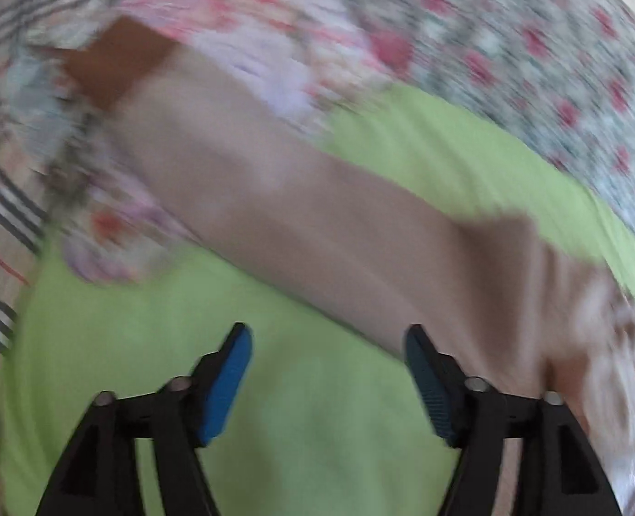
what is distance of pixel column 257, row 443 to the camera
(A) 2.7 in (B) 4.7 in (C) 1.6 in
B
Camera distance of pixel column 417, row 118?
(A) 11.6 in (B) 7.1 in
A
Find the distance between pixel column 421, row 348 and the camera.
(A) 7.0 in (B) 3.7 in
B
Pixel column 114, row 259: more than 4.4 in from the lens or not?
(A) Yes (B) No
A
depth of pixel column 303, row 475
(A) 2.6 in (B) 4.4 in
B
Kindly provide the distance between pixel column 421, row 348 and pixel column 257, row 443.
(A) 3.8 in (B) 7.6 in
A
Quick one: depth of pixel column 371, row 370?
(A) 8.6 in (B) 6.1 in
B
